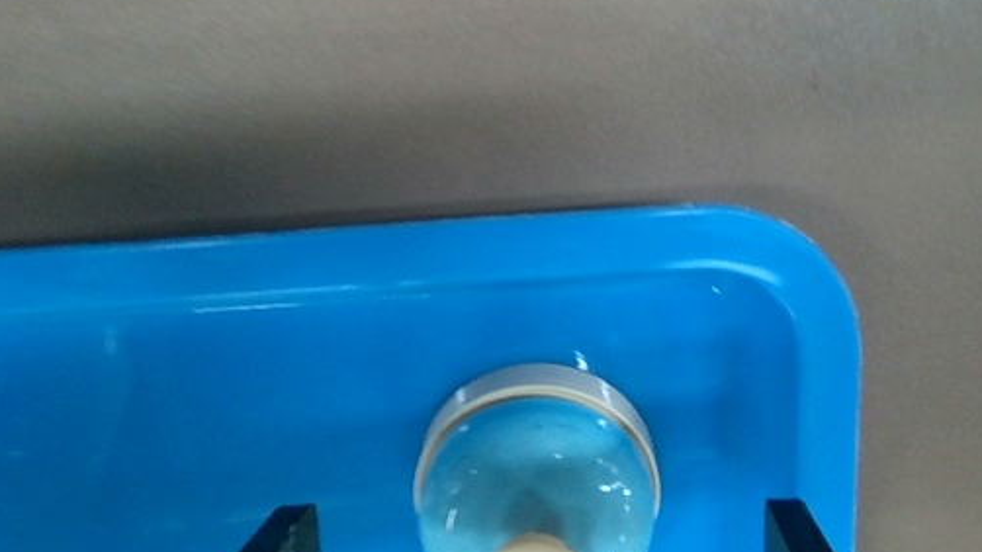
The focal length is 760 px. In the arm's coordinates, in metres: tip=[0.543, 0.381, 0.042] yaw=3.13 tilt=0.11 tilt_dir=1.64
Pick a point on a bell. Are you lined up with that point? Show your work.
Bell: at (538, 494)
Where the gripper would land: (543, 491)
Gap right in the picture: about -0.001 m
Gap up in the picture: about -0.001 m
Picture right, in the arm's axes = (cos(yaw), sin(yaw)) = (cos(3.13), sin(3.13)) = (-1.000, 0.012)
Picture up, in the arm's axes = (-sin(yaw), cos(yaw)) = (-0.012, -1.000)
Move = gap right * picture right + gap up * picture up = -0.001 * (-1.000, 0.012) + (-0.001) * (-0.012, -1.000) = (0.001, 0.001) m
New position = tip + move = (0.543, 0.381) + (0.001, 0.001) = (0.544, 0.382) m
Distance to move = sqrt(0.001^2 + 0.001^2) = 0.001 m
Lined up (within 0.02 m)? 0.001 < 0.02, so yes
